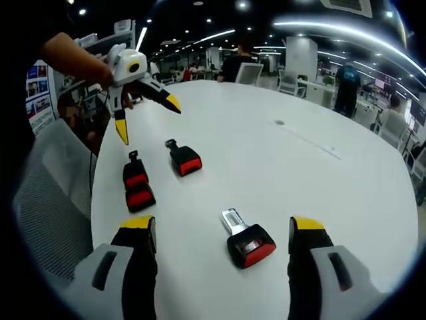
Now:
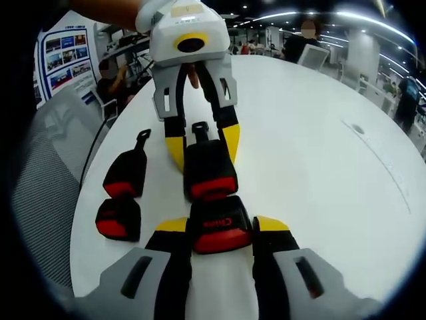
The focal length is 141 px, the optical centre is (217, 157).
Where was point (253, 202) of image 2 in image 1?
[210, 170]
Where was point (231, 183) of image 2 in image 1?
[196, 161]
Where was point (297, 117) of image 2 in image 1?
[230, 126]
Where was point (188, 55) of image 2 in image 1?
moved
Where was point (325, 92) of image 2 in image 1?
[256, 102]
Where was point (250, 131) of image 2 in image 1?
[200, 140]
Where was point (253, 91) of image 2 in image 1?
[198, 115]
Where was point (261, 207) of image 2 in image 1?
[214, 172]
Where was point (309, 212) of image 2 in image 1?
[242, 169]
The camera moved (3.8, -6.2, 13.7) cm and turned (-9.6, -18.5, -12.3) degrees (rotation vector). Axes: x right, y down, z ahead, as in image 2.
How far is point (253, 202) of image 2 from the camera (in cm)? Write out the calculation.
Same point in image 1: (210, 170)
Lens distortion: small
With the camera's turn undone = (210, 170) rotated by (9.6, 18.5, 12.3) degrees = (256, 150)
Shift in y = 150 - 202 = -52 px
Pixels from centre = 150 - 157 = -7 px
Depth = (focal length * move down - pixels from centre * move ahead) / shift = (141 * (-6.2) - (-7) * 13.7) / (-52) = (-874.2 - (-95.9)) / (-52) = -778.3 / (-52) = 15.0 cm
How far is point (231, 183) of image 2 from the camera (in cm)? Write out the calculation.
Same point in image 1: (196, 161)
Lens distortion: small
With the camera's turn undone = (196, 161) rotated by (9.6, 18.5, 12.3) degrees = (244, 138)
Shift in y = 138 - 183 = -45 px
Pixels from centre = 138 - 157 = -19 px
Depth = (focal length * move down - pixels from centre * move ahead) / shift = (141 * (-6.2) - (-19) * 13.7) / (-45) = (-874.2 - (-260.3)) / (-45) = -613.9 / (-45) = 13.6 cm
